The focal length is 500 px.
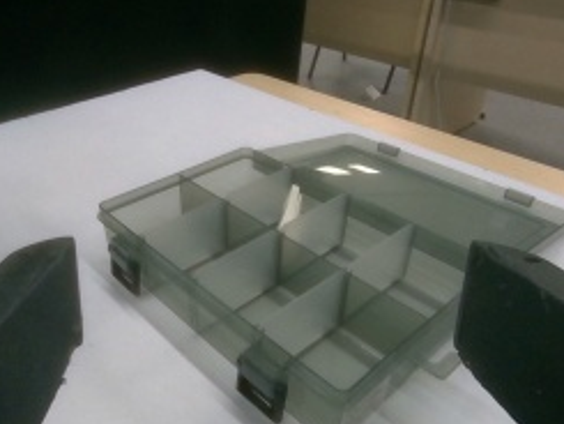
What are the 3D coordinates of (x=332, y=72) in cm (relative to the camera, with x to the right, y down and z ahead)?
(26.2, -74.8, 277.3)

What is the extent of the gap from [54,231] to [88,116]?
22.3 cm

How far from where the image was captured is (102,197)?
39.4 cm

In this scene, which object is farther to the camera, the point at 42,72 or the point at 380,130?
the point at 42,72

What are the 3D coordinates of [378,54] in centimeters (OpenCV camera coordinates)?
(33.4, -55.7, 184.2)

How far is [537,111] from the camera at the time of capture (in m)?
2.407

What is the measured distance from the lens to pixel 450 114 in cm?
200.4

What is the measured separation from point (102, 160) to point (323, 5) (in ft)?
5.404

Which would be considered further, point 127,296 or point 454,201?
point 454,201

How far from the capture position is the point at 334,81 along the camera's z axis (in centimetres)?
263.5

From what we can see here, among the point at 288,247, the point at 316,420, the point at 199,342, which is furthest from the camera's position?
the point at 288,247

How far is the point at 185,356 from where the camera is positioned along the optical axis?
25.9 cm

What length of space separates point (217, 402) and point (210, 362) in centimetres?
2.5

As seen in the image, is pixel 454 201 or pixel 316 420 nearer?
pixel 316 420

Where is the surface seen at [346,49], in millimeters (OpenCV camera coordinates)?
(233, -603, 1926)

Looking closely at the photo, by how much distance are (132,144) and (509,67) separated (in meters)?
1.423

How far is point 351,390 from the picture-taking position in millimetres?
199

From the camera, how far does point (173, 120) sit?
52.9 cm

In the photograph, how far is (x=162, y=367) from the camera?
0.824 ft

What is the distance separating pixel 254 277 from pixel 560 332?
22.2cm

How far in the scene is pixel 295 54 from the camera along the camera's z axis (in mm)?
1609

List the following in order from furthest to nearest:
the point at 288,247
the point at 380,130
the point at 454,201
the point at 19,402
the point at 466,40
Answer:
the point at 466,40 > the point at 380,130 > the point at 454,201 > the point at 288,247 > the point at 19,402

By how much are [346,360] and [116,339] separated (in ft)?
0.408
